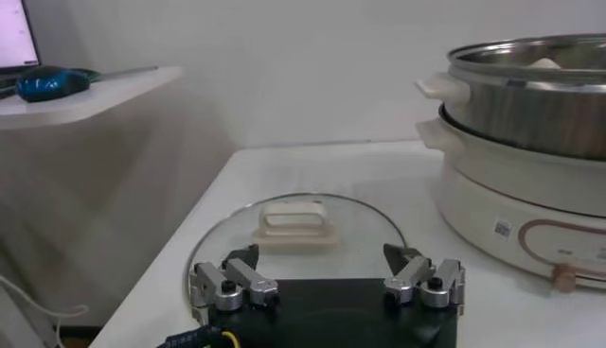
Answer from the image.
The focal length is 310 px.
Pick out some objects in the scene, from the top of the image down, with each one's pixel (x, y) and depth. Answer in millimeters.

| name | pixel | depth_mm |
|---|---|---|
| blue computer mouse | [39, 83] | 382 |
| stainless steel steamer pot | [545, 95] | 264 |
| white electric cooker | [543, 215] | 305 |
| glass pot lid | [359, 232] | 435 |
| white cable | [78, 310] | 1097 |

